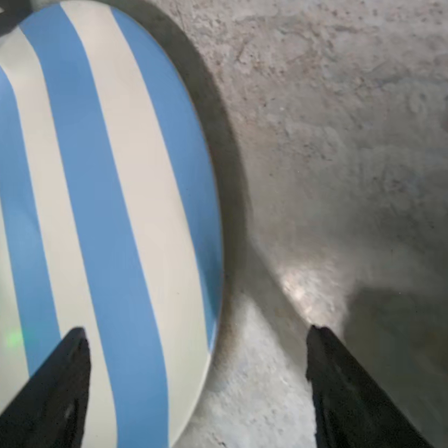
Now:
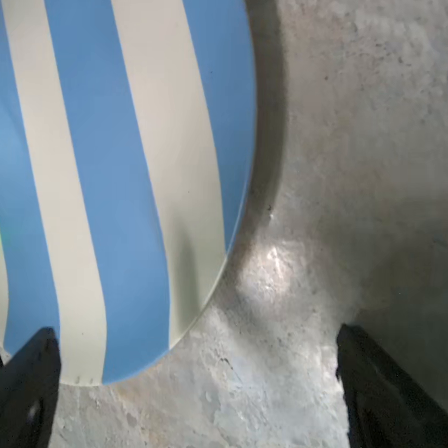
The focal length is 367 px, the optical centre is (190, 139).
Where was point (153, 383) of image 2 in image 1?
out of view
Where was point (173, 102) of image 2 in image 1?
[157, 202]
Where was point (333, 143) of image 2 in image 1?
[283, 229]
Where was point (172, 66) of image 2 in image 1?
[154, 172]
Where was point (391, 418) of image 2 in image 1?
on the gripper
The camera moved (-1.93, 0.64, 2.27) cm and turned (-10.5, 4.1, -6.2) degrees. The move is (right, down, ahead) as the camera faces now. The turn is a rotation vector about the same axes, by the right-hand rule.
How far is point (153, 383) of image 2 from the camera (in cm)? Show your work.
Same point in image 1: out of view, so can't triangulate
Depth: about 13.5 cm
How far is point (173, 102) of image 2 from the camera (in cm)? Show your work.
Same point in image 1: (157, 202)
Lens distortion: small
Corrected for the turn = (157, 202) rotated by (10.5, -4.1, 6.2) degrees = (128, 129)
Parallax in x = 128 - 173 = -45 px
Pixels from centre = 128 - 190 = -62 px
Depth = (focal length * move right - pixels from centre * move ahead) / parallax = (367 * (-1.93) - (-62) * 2.27) / (-45) = (-708.31 - (-140.74)) / (-45) = -567.57 / (-45) = 12.6 cm
